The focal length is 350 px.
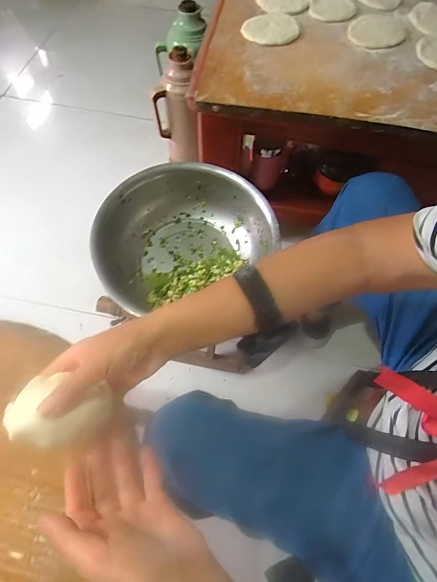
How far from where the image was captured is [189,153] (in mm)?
1130

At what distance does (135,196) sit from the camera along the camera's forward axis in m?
0.695

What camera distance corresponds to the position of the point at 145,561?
22.8cm

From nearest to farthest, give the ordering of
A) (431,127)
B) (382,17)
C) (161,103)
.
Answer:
(431,127) → (382,17) → (161,103)

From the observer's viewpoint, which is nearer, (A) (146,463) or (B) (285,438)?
(A) (146,463)

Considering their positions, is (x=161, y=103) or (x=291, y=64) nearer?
(x=291, y=64)

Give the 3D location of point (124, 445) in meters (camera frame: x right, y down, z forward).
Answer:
(-0.091, 0.150, 0.341)

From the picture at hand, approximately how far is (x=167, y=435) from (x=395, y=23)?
2.937 feet

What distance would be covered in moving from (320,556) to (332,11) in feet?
3.051

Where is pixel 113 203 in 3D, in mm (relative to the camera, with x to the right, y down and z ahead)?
(-198, -167, 662)

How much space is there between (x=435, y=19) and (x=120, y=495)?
1009mm

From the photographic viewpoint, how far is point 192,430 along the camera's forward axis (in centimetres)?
40.3

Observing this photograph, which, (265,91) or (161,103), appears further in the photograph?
(161,103)

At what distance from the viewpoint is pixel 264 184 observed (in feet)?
3.260

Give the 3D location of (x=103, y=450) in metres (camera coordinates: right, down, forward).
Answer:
(-0.109, 0.151, 0.335)

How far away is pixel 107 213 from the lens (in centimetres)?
65.6

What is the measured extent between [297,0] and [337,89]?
269 millimetres

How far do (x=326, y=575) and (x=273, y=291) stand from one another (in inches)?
12.79

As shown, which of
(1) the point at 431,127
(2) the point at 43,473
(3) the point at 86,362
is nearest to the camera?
(3) the point at 86,362

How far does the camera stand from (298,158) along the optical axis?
0.894m

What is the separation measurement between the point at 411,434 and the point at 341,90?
1.853 ft

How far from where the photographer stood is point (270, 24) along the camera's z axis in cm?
67.4

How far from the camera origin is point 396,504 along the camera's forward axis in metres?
0.377
